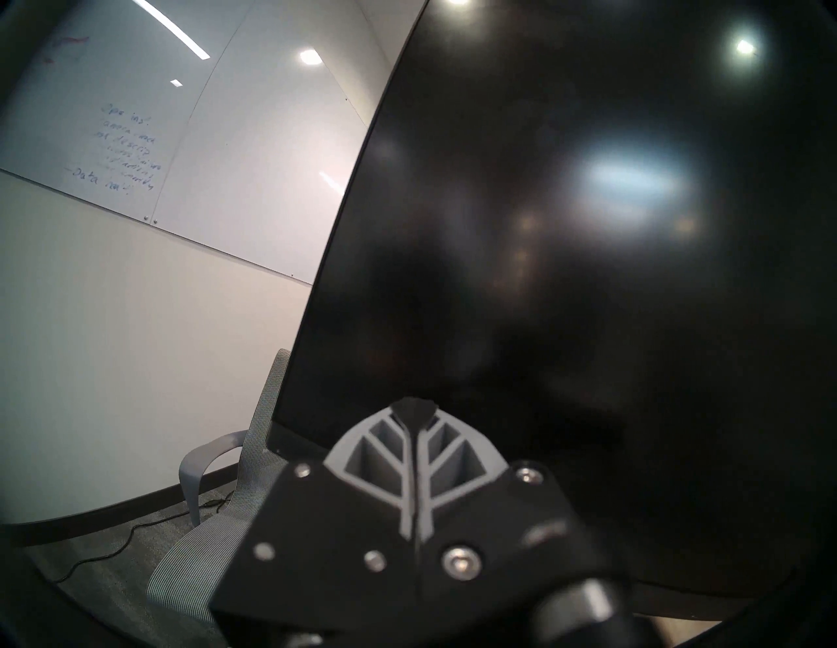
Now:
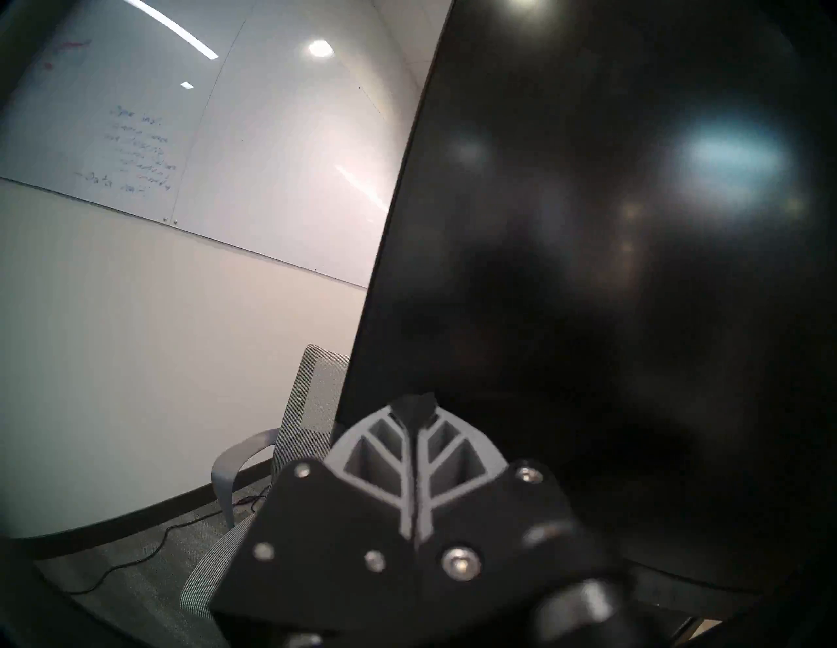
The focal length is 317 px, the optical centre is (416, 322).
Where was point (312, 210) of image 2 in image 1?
[292, 215]
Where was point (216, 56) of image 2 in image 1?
[208, 57]
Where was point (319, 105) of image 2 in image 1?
[305, 113]
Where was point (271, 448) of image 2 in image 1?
[238, 450]
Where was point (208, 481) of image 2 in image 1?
[176, 482]
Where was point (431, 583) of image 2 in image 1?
on the gripper
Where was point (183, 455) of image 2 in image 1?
[151, 454]
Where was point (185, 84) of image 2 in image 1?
[174, 82]
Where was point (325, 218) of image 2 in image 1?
[305, 225]
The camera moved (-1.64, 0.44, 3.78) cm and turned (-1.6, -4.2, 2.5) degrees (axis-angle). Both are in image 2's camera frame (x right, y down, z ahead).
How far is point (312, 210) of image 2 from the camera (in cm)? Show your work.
Match in image 1: (292, 215)
Lens distortion: small
Corrected for the turn = (292, 215) rotated by (1.6, 4.2, -2.5) degrees = (312, 213)
Parallax in y = 213 - 210 = 3 px, too small to triangulate
Estimated depth ~ 171.3 cm
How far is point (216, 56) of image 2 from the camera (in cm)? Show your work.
Match in image 1: (208, 57)
Lens distortion: too large to triangulate
Estimated depth ~ 99.2 cm
